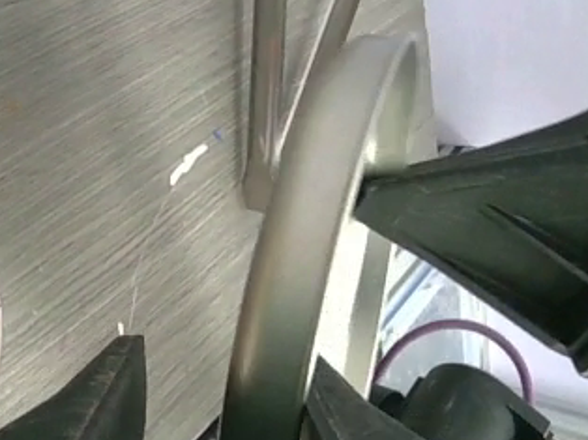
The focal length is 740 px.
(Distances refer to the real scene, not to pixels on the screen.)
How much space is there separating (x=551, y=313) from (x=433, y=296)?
0.422m

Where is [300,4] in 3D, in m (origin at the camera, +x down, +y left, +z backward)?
(-0.125, -0.003, -0.441)

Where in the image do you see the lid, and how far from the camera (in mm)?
(308, 229), 119 mm

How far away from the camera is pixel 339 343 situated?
9.01 inches

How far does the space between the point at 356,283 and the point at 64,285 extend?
0.485ft

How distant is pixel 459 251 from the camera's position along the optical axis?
0.233 metres

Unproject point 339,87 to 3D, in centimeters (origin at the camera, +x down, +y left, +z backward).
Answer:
(-2.4, -0.8, -13.7)

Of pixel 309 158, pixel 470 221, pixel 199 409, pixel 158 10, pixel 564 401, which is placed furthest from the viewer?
pixel 564 401

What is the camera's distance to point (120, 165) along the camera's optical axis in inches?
13.38

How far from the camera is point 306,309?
0.115m

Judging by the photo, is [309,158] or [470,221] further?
[470,221]

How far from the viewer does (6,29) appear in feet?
0.924

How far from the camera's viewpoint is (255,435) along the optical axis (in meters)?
0.117

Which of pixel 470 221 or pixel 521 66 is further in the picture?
pixel 521 66

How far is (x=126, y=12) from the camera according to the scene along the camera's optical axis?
0.332 m

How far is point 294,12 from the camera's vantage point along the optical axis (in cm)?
43.6

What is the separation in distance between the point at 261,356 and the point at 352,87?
2.09 inches

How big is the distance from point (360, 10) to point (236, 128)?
0.145 meters
